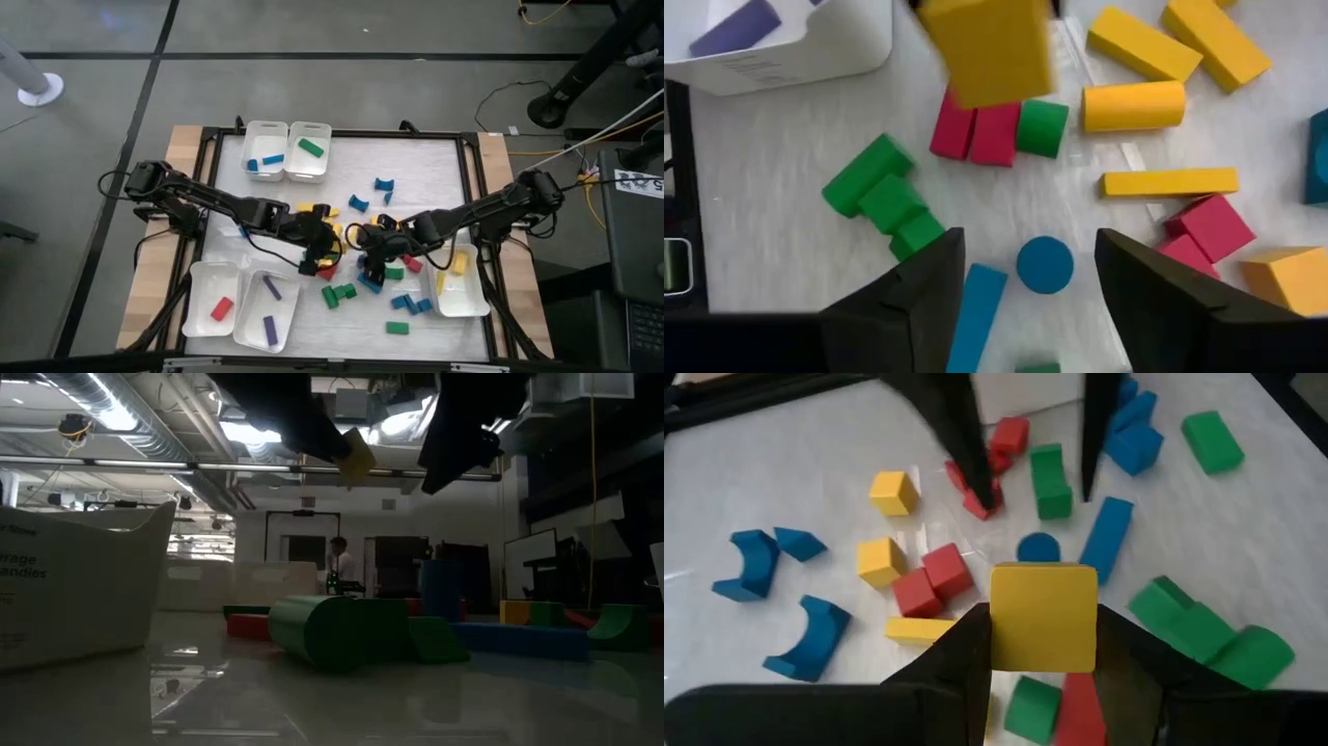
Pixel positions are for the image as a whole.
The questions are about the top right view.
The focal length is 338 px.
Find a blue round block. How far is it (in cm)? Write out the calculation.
Position in the image: (1045, 263)
Opposite edges: (1016, 264), (1073, 264)
Apparent size = 1073 − 1016 = 57 px
Physical size ≈ 2.8 cm
Depth = focal length × physical size ÷ apparent size = 338 × 2.8 ÷ 57 = 16.6 cm
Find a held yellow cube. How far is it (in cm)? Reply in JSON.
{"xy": [987, 47], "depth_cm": 8.9}
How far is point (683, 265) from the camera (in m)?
0.25
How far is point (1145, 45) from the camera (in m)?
0.23
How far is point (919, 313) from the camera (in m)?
0.07
